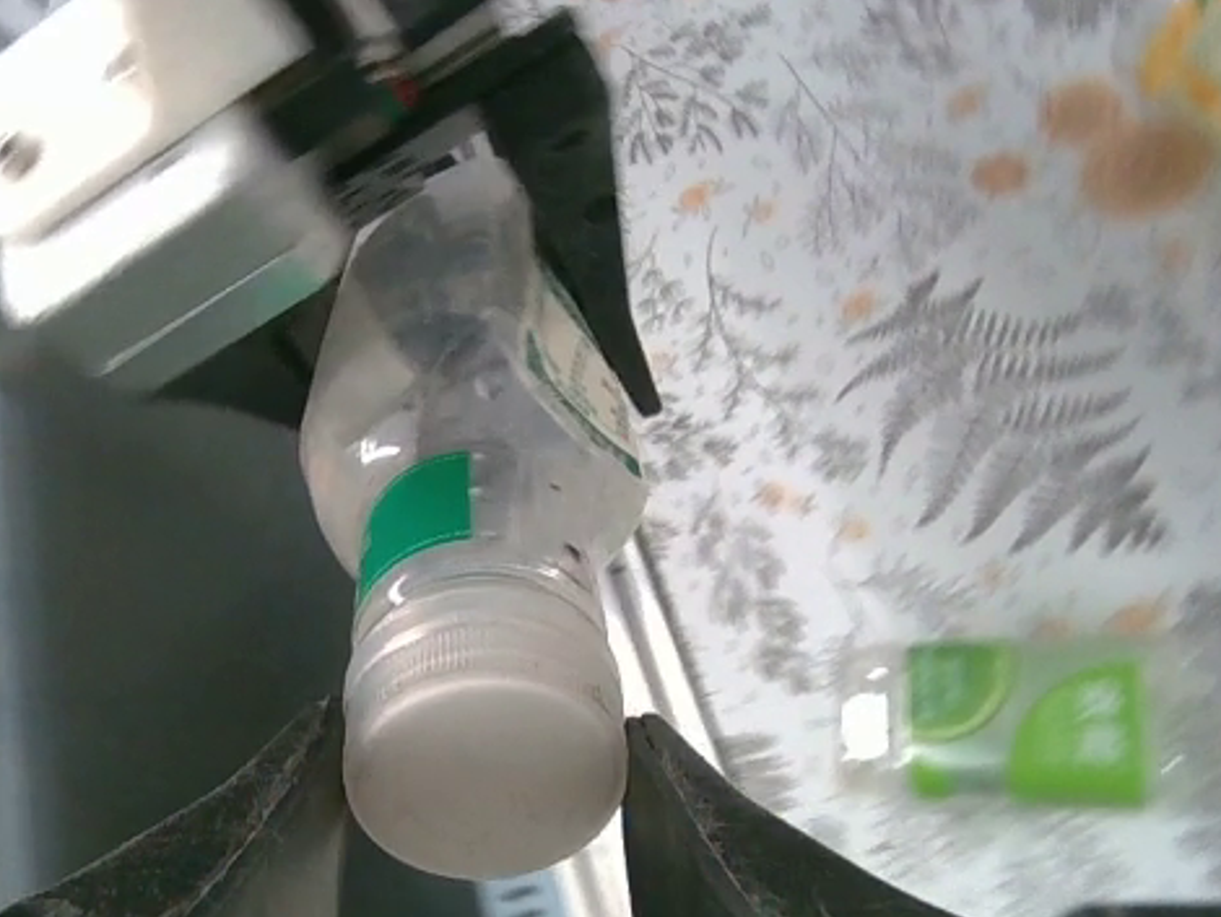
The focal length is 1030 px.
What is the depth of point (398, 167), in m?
0.188
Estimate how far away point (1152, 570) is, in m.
0.381
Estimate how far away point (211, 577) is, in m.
0.650
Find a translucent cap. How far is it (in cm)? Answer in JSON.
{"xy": [487, 757], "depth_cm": 13.7}
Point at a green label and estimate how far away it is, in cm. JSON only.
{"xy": [1035, 723], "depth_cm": 33.6}
